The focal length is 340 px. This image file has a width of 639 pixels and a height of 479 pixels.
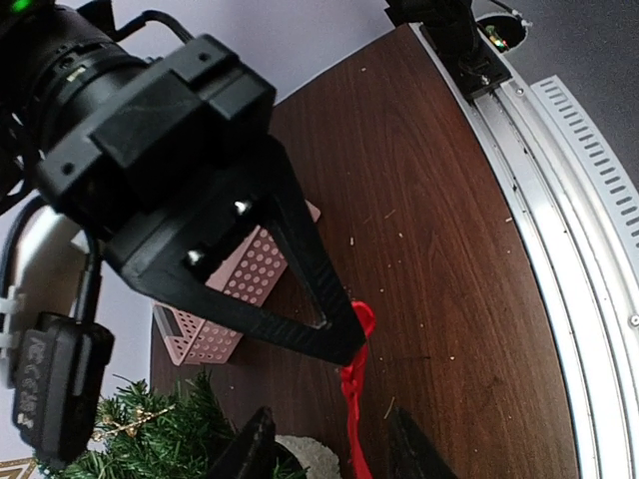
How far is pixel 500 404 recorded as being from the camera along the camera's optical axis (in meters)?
0.246

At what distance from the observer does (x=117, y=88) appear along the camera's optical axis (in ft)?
0.277

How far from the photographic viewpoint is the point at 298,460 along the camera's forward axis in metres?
0.271

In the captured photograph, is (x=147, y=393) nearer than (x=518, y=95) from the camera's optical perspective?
Yes

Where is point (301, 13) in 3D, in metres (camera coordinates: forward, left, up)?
(0.509, 0.050, 0.432)

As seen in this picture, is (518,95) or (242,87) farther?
(518,95)

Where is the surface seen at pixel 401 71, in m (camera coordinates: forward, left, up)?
(0.451, -0.111, 0.269)

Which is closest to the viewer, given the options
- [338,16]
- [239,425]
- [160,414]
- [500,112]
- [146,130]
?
[146,130]

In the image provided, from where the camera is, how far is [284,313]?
1.412ft

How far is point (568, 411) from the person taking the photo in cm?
20.8

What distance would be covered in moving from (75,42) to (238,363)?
44.4 centimetres

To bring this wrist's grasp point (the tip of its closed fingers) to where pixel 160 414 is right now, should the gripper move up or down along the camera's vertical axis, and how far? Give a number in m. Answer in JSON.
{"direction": "down", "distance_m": 0.071}

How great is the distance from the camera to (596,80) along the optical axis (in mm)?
262

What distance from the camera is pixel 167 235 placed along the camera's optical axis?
88 mm

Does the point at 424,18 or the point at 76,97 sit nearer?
the point at 76,97

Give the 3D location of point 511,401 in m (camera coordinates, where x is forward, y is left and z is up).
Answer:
(0.242, -0.159, -0.132)

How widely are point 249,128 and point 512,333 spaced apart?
0.908 ft

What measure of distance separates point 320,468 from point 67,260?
11.82 inches

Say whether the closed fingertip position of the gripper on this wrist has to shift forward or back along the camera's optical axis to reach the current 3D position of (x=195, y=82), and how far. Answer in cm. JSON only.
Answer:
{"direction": "back", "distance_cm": 2.0}

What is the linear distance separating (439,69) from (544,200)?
248mm

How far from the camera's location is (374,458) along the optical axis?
0.969 feet

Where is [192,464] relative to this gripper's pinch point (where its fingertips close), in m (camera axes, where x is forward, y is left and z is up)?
(0.078, 0.087, -0.083)

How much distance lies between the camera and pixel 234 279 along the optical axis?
39.9 centimetres

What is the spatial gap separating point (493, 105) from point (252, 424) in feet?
1.314

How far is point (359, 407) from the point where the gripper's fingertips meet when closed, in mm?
260

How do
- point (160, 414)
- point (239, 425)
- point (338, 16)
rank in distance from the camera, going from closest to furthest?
point (160, 414)
point (239, 425)
point (338, 16)

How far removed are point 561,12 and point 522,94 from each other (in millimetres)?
176
